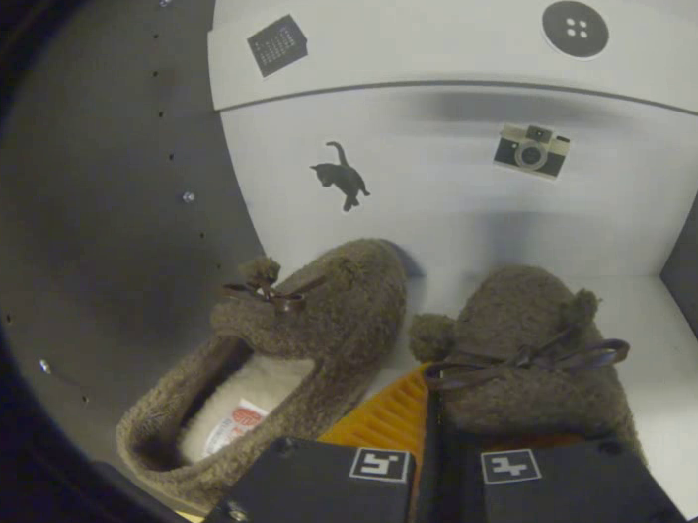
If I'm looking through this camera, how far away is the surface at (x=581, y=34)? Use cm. Close to 8.3 centimeters.
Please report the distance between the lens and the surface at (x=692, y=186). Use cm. Around 10.5 centimeters.
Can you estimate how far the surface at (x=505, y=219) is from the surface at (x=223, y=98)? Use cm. Somewhere around 20.9 centimeters.
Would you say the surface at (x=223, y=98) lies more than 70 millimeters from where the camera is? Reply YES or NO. YES
